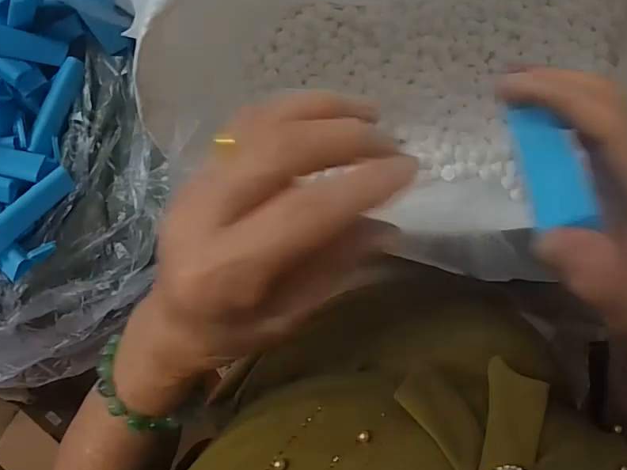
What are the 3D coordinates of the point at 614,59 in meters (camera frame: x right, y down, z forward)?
(0.215, -0.127, 0.281)

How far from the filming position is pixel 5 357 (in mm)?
358

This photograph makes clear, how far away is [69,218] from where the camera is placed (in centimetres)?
36.1

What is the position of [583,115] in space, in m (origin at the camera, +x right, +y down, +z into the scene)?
(0.101, -0.045, 0.157)

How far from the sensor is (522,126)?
0.195m

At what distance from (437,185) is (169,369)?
0.207 meters

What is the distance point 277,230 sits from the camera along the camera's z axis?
6.03 inches

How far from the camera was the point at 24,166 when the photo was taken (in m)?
0.340

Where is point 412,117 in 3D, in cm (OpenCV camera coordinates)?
(6.9, -8.2, 32.6)

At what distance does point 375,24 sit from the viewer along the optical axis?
12.46 inches

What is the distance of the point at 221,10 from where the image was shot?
0.257 m

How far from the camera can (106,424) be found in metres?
0.247

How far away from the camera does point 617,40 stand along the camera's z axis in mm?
277
